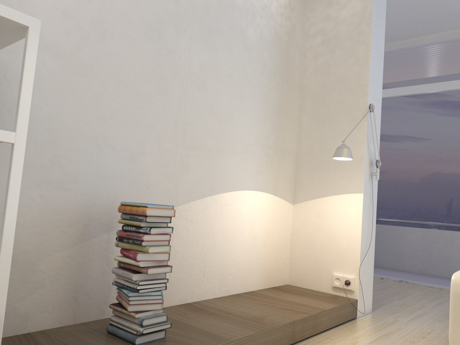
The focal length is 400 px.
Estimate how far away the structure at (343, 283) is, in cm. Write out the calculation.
Edges: (332, 280), (354, 284)
Real size ≈ 20.4 cm
Size in the image = √((354 - 332)² + (284 - 280)²) = 22 px
Distance = focal length × real size / size in the image = 400 × 20.4 / 22 = 370.9 cm
